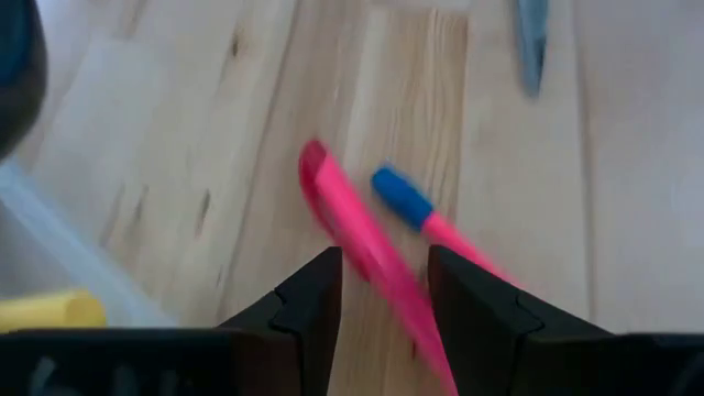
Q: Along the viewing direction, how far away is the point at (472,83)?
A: About 14.1 cm.
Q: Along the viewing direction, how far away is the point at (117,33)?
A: About 16.6 cm.
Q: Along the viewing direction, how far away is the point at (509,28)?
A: About 14.8 cm.
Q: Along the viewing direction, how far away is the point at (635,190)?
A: About 12.2 cm.
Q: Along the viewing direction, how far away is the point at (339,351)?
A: About 11.4 cm.
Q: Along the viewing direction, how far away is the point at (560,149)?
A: About 12.9 cm.
